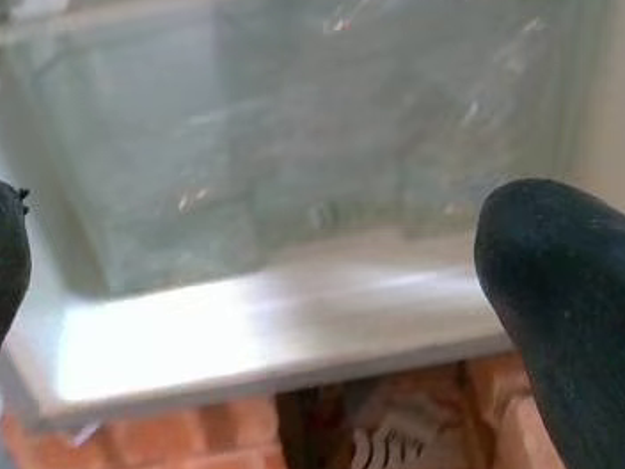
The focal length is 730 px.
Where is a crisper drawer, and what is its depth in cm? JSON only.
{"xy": [238, 119], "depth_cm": 45.9}
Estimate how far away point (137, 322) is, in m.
0.517
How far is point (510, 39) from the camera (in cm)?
44.0
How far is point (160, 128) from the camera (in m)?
0.457
